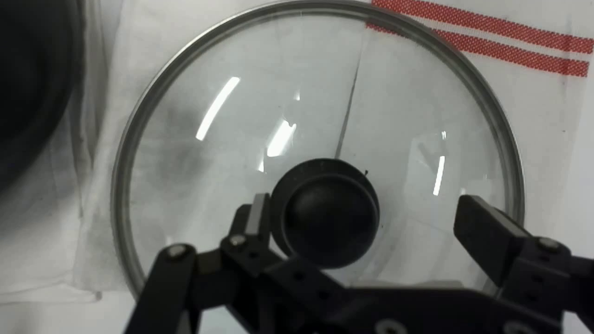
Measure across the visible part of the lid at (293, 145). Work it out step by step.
True size ≈ 24.0 cm
Opposite edges: (119, 148), (514, 142)
Apparent size = √((514 - 119)² + (148 - 142)²) = 395 px
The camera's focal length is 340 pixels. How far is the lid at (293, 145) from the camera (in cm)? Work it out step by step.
Depth = focal length · true size / apparent size = 340 · 24.0 / 395 = 20.7 cm
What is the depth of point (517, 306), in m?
0.079
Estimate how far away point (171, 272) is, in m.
0.098
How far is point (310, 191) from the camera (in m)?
0.164
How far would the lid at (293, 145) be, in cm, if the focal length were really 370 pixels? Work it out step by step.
Depth = focal length · true size / apparent size = 370 · 24.0 / 395 = 22.5 cm
